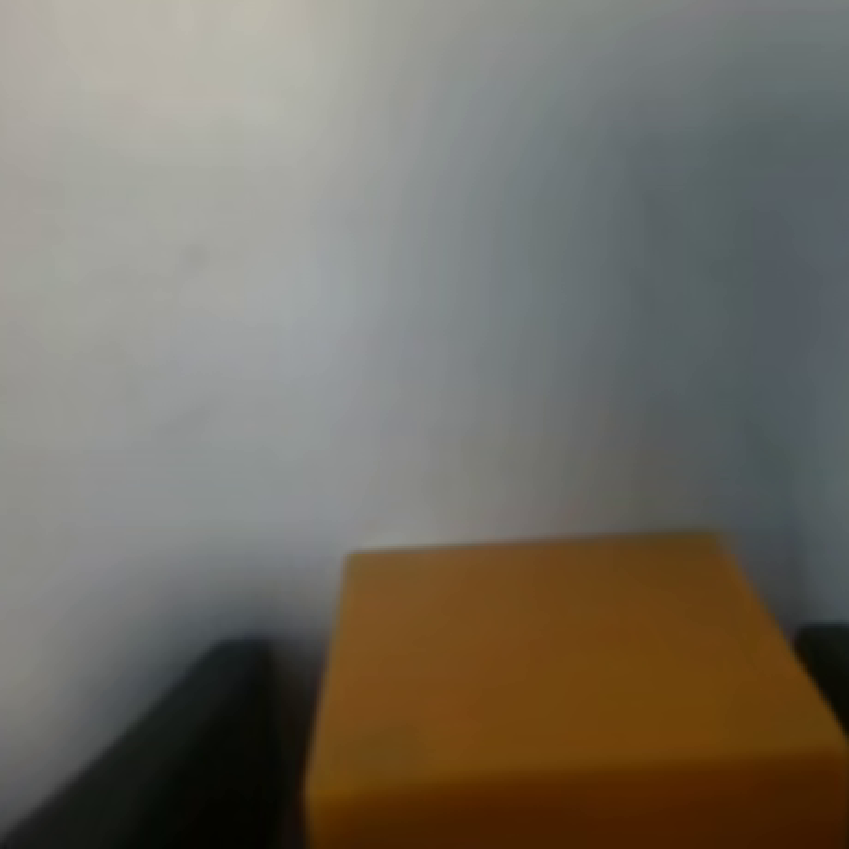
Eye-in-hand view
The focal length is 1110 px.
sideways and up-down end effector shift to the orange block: right by 1 centimetre, up by 2 centimetres
